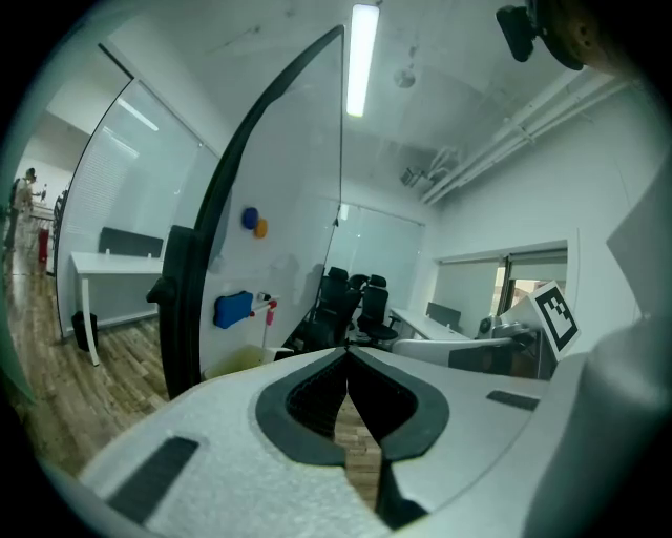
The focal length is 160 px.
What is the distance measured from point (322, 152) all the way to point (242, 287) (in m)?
0.436

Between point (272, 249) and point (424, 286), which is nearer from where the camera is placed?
point (272, 249)

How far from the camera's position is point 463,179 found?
5.747 feet

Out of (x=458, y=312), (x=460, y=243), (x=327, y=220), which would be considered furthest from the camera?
(x=460, y=243)

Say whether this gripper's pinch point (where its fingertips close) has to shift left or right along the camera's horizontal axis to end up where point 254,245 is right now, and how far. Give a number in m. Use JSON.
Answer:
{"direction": "left", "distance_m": 0.138}

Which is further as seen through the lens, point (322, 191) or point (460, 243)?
point (460, 243)

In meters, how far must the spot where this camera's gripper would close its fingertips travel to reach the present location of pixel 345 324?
1.521

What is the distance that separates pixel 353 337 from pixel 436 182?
3044 mm

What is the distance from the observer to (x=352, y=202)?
2.751 m

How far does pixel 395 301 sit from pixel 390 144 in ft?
9.531

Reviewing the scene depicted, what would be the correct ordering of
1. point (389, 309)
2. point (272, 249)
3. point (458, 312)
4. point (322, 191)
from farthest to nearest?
point (389, 309), point (458, 312), point (322, 191), point (272, 249)

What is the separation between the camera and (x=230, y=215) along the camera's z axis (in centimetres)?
15.3

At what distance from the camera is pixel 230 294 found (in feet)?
0.625

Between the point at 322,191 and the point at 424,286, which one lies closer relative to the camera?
the point at 322,191

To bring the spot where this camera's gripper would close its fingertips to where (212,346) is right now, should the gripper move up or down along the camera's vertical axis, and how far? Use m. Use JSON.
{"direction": "down", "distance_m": 0.047}

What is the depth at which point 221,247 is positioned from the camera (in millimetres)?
140

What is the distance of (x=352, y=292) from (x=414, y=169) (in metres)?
2.550

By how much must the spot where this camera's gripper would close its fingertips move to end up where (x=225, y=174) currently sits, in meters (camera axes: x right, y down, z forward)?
(-0.125, -0.149, 0.016)

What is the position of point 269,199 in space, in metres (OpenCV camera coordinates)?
(-0.112, -0.110, 0.224)

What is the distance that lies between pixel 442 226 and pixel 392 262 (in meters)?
1.251

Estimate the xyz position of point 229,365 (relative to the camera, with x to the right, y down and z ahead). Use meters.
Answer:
(-0.180, 0.154, 0.204)

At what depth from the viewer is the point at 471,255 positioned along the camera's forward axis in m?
1.892

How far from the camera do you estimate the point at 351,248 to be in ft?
8.964

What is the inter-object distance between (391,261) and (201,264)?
2.825m

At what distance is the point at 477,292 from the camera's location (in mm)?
1771

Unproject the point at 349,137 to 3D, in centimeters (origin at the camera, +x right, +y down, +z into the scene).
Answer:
(15.4, -254.0, 253.4)

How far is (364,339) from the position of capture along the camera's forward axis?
230.6 cm
